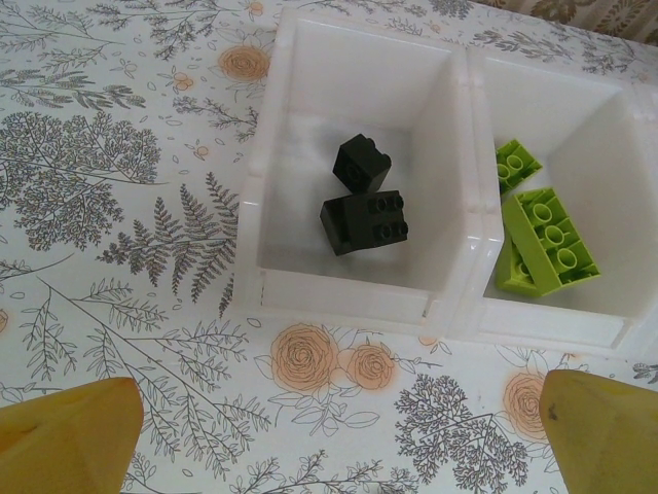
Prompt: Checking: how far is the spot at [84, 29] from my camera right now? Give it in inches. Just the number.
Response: 12.3

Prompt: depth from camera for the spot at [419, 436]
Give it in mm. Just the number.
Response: 231

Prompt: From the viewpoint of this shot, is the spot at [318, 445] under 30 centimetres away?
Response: yep

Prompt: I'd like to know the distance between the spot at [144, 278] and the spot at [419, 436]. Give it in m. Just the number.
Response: 0.189

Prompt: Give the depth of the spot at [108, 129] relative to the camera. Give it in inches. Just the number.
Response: 11.0

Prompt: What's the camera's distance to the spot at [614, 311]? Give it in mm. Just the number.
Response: 246

